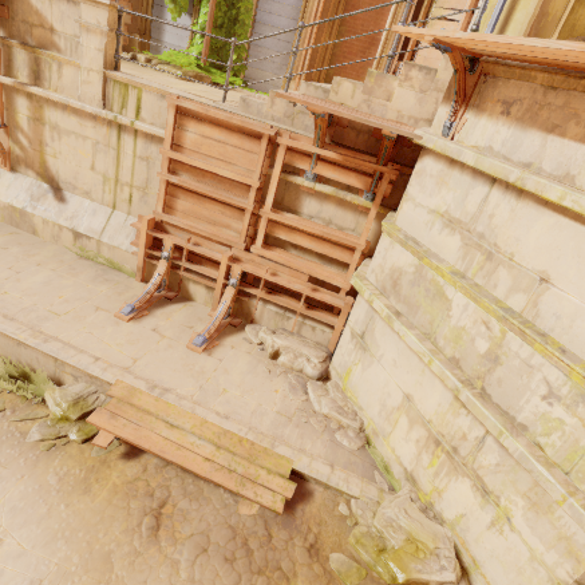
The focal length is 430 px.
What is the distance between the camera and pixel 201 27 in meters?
11.3

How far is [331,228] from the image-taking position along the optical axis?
734cm

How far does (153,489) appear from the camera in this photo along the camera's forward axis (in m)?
5.17

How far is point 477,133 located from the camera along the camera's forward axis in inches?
194

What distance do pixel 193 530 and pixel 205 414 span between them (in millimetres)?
1523

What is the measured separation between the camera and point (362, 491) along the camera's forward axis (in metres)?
5.56

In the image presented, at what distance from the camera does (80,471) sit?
5.31m

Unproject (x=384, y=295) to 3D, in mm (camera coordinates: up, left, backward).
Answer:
(-40, -1299, -6145)

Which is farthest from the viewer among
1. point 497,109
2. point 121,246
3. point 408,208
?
point 121,246

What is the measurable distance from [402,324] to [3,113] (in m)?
8.70

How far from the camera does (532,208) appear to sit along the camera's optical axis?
14.2ft

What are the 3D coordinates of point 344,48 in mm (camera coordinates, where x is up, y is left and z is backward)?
(6573, -1385, -11668)

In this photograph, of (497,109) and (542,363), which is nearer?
(542,363)

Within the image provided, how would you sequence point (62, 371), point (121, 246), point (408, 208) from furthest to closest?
point (121, 246)
point (62, 371)
point (408, 208)

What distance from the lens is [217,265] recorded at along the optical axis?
26.5ft

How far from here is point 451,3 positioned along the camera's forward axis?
10103mm

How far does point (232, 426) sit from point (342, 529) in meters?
1.88

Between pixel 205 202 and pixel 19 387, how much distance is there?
4264 millimetres

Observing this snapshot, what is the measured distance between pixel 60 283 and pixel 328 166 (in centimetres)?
525

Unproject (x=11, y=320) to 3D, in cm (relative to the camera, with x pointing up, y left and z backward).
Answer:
(-44, 437, -646)

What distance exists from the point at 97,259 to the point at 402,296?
6229 mm

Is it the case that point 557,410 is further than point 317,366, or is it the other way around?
point 317,366

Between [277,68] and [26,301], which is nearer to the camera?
[26,301]
